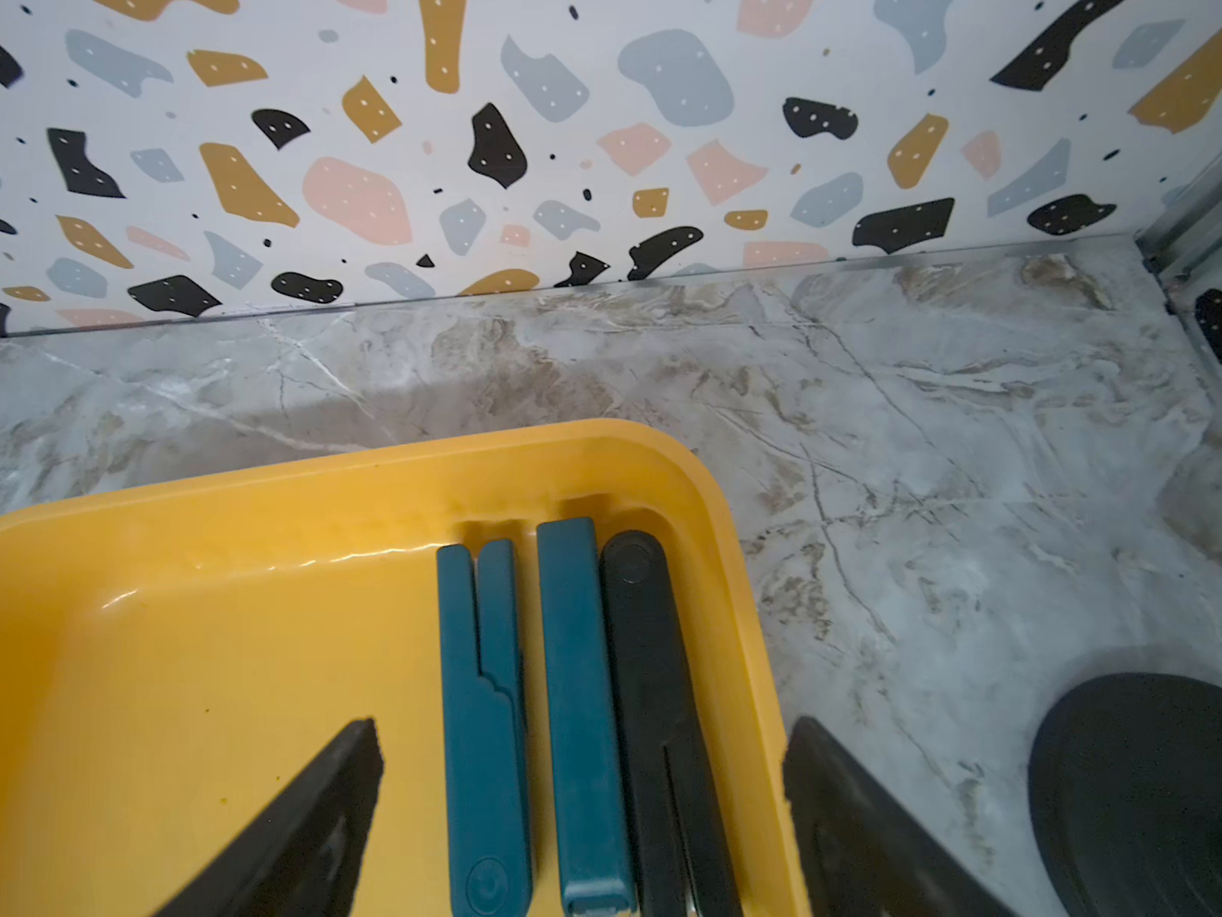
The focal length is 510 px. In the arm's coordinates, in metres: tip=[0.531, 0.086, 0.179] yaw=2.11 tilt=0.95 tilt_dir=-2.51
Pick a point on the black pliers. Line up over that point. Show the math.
Black pliers: at (648, 673)
Spot straight below the gripper: (626, 744)
Gap right in the picture ≈ 0.010 m
Gap up in the picture ≈ 0.024 m
Picture right, in the arm's axes = (cos(yaw), sin(yaw)) = (cos(2.11), sin(2.11)) = (-0.513, 0.858)
Picture up, in the arm's axes = (-sin(yaw), cos(yaw)) = (-0.858, -0.513)
Move = gap right * picture right + gap up * picture up = 0.010 * (-0.513, 0.858) + 0.024 * (-0.858, -0.513) = (-0.026, -0.004) m
Goal = tip + move = (0.531, 0.086) + (-0.026, -0.004) = (0.505, 0.082) m
Distance to move = sqrt((-0.026)^2 + (-0.004)^2) = 0.026 m
Lined up to begin with (within 0.02 m)? 0.026 >= 0.02, so no
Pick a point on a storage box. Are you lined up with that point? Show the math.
Storage box: at (100, 634)
Spot straight below the gripper: (626, 744)
Gap right in the picture ≈ -0.283 m
Gap up in the picture ≈ 0.047 m
Picture right, in the arm's axes = (cos(yaw), sin(yaw)) = (cos(2.11), sin(2.11)) = (-0.513, 0.858)
Picture up, in the arm's axes = (-sin(yaw), cos(yaw)) = (-0.858, -0.513)
Move = gap right * picture right + gap up * picture up = -0.283 * (-0.513, 0.858) + 0.047 * (-0.858, -0.513) = (0.105, -0.267) m
Goal = tip + move = (0.531, 0.086) + (0.105, -0.267) = (0.636, -0.181) m
Distance to move = sqrt(0.105^2 + (-0.267)^2) = 0.287 m
Lined up (within 0.02 m)? 0.287 >= 0.02, so no
